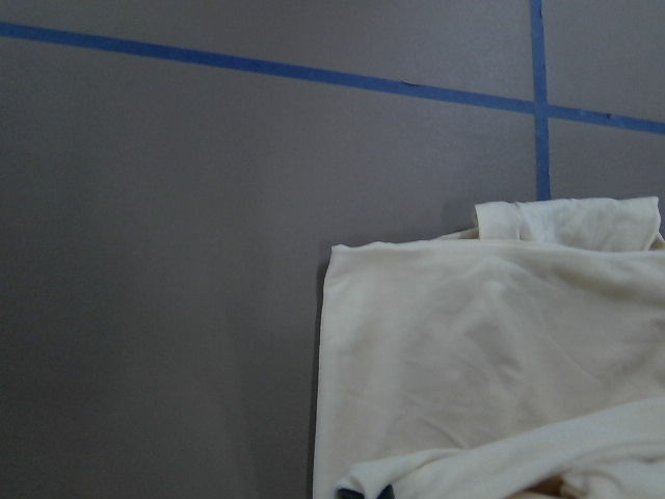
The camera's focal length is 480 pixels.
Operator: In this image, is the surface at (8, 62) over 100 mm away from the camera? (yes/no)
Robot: Yes.
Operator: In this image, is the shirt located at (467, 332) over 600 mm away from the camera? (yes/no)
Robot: No.
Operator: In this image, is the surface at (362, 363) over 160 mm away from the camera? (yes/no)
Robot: Yes.
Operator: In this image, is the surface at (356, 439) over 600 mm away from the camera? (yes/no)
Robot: No.
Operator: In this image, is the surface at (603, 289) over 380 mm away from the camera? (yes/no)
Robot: No.
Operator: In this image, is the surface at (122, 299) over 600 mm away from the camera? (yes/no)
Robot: No.
